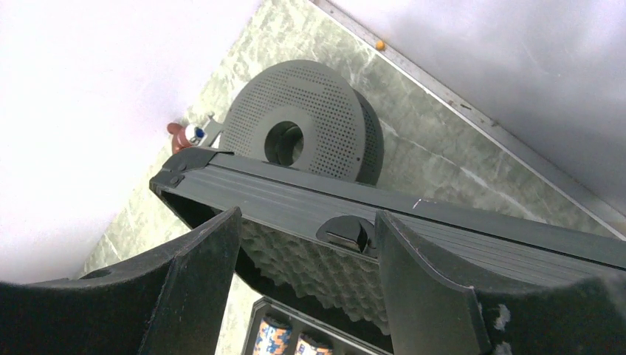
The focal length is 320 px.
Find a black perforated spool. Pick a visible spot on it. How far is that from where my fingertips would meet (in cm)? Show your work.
Where the fingertips would meet: pixel (306, 216), depth ≈ 14.9 cm
Black perforated spool: pixel (300, 122), depth ≈ 36.0 cm
Ahead = object depth - fingertip depth = 36.0 - 14.9 = 21.1 cm
Right of the fingertips ≈ -1.5 cm
Down from the fingertips ≈ -7.9 cm
Total distance = √(ahead² + right² + down²) = √(21.1² + (-1.5)² + (-7.9)²) = 22.6 cm
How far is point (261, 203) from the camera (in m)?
0.18
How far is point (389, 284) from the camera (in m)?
0.12
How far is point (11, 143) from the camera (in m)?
0.42
